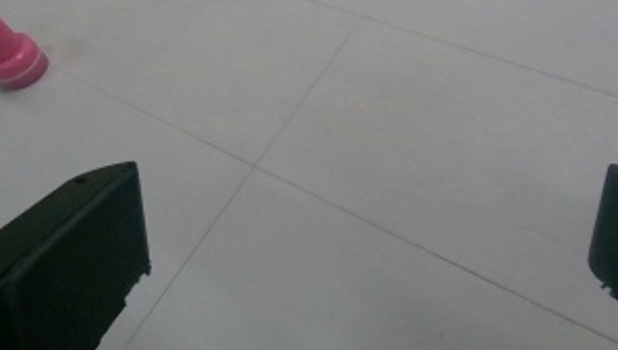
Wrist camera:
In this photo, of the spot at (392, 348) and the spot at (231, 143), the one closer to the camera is the spot at (392, 348).
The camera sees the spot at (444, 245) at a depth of 0.16 m.
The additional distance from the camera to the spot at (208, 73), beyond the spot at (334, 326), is 0.06 m.
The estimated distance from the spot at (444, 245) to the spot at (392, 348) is 0.04 m.
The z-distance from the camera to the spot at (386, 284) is 0.15 m.
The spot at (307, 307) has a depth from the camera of 0.15 m.
